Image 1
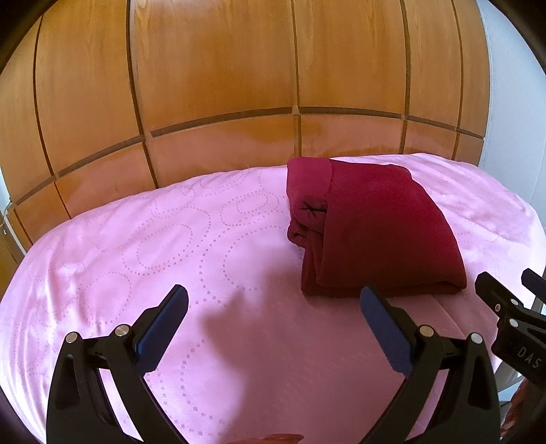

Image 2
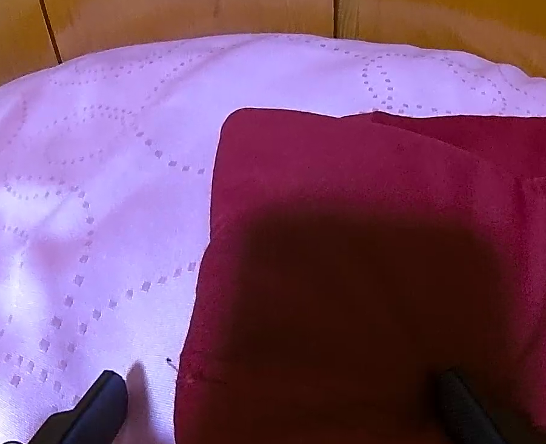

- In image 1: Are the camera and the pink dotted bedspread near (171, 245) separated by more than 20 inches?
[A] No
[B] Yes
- [A]
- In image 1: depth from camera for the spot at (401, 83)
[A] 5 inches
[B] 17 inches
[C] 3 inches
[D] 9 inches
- [B]
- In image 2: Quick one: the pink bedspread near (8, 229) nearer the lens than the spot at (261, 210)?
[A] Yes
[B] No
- [B]
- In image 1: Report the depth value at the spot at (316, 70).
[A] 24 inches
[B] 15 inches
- [B]
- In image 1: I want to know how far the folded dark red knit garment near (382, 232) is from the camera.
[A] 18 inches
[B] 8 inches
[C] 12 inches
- [B]
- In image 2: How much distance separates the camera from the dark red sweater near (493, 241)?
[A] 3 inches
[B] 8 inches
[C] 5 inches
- [C]
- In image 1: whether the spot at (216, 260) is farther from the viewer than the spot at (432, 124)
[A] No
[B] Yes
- [A]
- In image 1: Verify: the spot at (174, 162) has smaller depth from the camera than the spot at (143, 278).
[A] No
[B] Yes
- [A]
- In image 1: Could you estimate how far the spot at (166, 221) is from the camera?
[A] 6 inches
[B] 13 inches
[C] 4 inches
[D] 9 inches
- [B]
